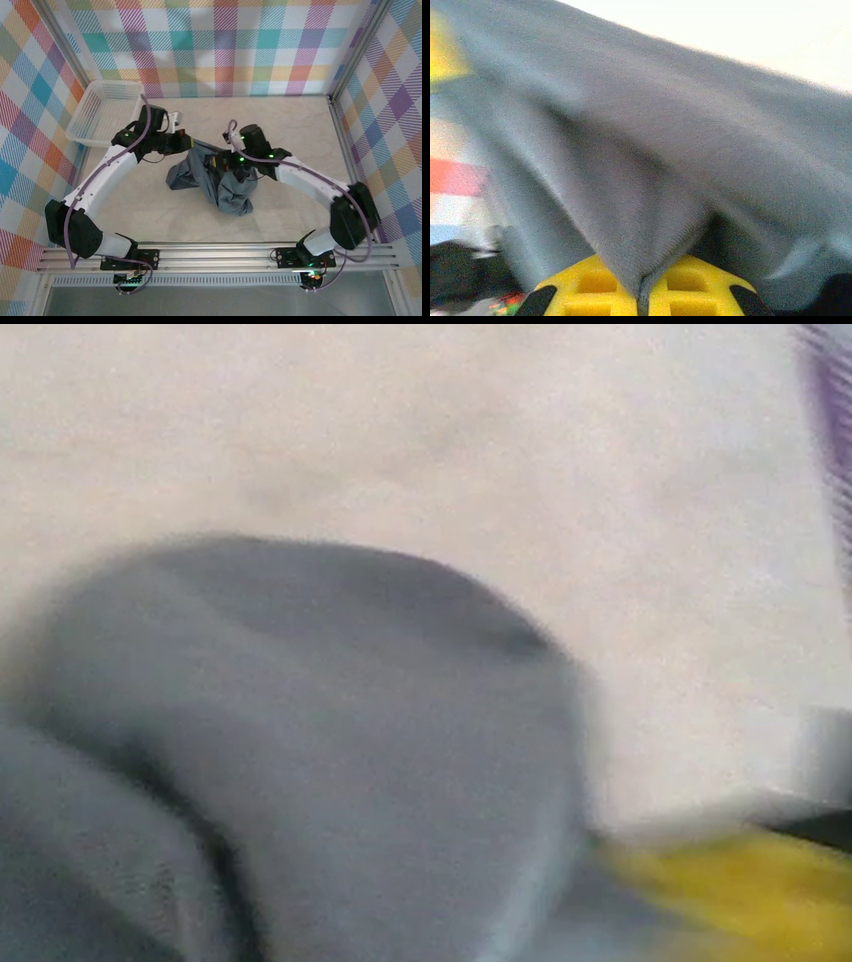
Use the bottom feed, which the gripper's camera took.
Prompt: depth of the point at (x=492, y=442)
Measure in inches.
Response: 17.9 inches

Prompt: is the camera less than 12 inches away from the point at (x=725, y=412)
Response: No

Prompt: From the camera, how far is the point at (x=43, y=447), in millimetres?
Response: 308 millimetres

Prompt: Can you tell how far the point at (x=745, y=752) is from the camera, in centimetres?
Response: 56.4 centimetres

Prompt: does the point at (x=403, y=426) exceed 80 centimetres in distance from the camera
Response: No

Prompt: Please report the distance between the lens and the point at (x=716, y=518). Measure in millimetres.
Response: 574 millimetres

